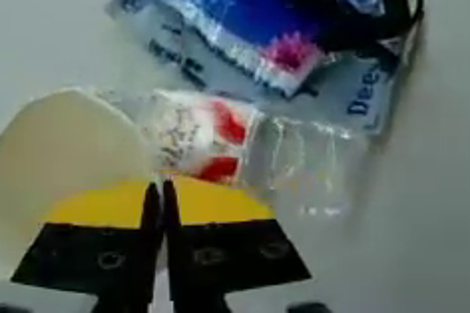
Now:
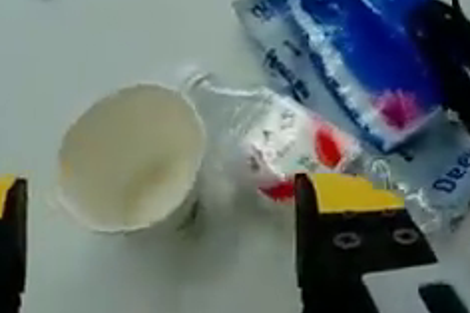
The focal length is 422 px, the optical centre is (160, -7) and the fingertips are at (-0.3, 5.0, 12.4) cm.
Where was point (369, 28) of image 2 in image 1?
out of view
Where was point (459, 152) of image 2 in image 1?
[361, 71]
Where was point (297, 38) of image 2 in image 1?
[173, 18]
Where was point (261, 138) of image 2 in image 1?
[167, 139]
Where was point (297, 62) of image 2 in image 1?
[180, 41]
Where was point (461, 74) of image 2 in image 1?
[337, 4]
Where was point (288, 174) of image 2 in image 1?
[203, 161]
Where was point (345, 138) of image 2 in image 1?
[243, 108]
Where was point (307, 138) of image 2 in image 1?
[208, 124]
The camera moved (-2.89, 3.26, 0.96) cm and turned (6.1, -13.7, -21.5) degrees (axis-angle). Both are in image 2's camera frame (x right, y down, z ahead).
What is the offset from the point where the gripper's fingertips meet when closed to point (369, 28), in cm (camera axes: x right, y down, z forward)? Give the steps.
In image 1: out of view, so can't triangulate
Depth ≈ 26.2 cm
Right of the camera ≈ 14.2 cm
Down from the camera ≈ 2.4 cm
From the fingertips = (right, down, depth) − fingertips = (14.2, 2.4, 26.2) − (-0.3, 5.0, 12.4) = (14.5, -2.6, 13.8) cm
If I closed now, would that point be between the fingertips? no
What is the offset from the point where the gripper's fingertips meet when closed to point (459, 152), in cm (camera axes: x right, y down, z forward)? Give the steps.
In image 1: (361, 71)
Lens distortion: too large to triangulate
Depth ≈ 18.9 cm
Right of the camera ≈ 17.6 cm
Down from the camera ≈ 9.4 cm
From the fingertips = (right, down, depth) − fingertips = (17.6, 9.4, 18.9) − (-0.3, 5.0, 12.4) = (17.9, 4.4, 6.5) cm
If I closed now, would that point be between the fingertips? no
